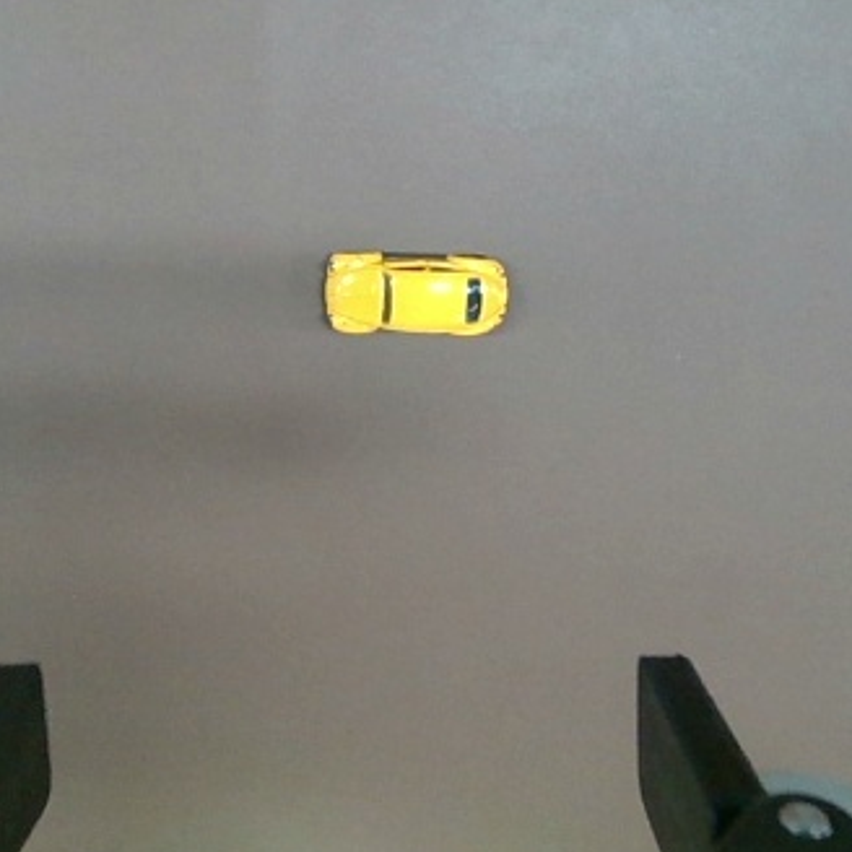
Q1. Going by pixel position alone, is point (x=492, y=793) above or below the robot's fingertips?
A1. below

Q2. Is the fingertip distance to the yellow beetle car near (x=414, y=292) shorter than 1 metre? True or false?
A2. true

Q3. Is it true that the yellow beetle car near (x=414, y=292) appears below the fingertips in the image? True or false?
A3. false

